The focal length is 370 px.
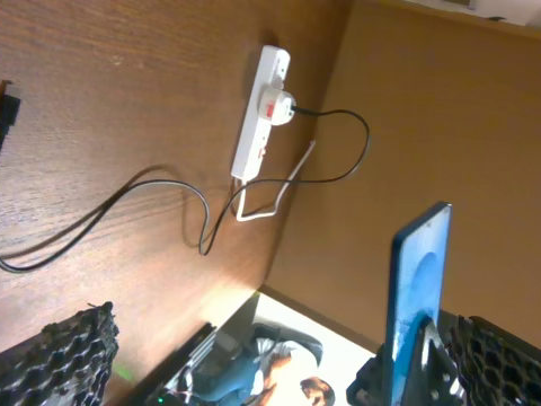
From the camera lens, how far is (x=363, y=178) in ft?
2.963

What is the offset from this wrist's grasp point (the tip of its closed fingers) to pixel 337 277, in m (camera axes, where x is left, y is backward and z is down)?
(-0.177, -0.886, 0.169)

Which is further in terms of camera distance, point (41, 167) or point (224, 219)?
point (224, 219)

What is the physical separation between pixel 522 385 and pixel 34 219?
332 millimetres

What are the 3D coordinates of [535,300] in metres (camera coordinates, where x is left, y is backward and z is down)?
(-0.597, -0.782, 0.219)

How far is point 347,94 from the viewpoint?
0.886 m

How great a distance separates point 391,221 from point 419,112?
267mm

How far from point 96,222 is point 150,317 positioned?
0.729 feet

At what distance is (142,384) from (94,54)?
501 mm

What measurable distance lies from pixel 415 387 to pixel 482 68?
2.397ft

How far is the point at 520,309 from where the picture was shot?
800mm

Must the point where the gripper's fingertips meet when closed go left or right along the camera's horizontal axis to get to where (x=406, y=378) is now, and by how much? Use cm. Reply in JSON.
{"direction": "right", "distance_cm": 9.9}

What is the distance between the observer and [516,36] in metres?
0.719

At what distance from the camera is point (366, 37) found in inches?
33.18

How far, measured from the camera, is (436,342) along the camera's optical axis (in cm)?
28.7

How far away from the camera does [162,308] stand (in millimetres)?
556

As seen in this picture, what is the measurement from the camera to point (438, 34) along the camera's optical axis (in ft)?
2.549

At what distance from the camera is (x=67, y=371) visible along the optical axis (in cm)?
8.0

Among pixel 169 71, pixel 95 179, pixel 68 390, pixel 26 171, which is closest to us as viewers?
pixel 68 390

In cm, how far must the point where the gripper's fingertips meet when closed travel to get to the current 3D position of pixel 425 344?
22.4

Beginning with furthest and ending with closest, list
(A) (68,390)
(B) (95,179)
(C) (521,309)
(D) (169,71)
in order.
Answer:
1. (C) (521,309)
2. (D) (169,71)
3. (B) (95,179)
4. (A) (68,390)

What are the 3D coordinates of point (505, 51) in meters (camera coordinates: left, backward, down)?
(-0.490, -0.730, -0.317)

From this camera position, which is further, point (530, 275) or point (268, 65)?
point (530, 275)

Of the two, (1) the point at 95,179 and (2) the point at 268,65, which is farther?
(2) the point at 268,65

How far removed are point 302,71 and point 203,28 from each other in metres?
0.343

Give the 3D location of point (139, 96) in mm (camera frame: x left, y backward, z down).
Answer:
(123, -350, -100)

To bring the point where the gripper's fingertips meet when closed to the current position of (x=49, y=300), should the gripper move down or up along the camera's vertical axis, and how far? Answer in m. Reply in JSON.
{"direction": "down", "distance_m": 0.056}
